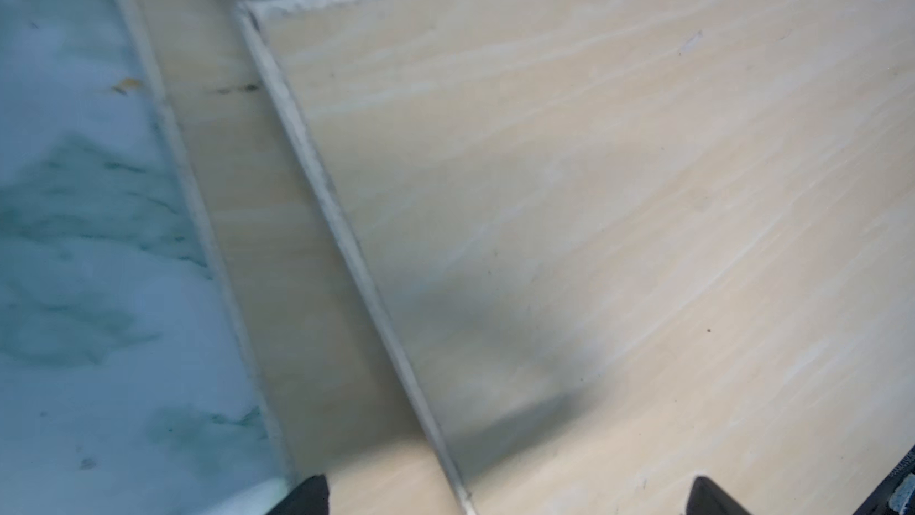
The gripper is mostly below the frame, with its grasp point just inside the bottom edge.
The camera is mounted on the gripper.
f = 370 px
Query: Determine the displacement, expressed in the gripper frame, that brings the fingertips to the plywood board seen at (x=664, y=193). Report lengths in centimetres. No need to be exact.
Result: right 5 centimetres; up 6 centimetres; forward 5 centimetres
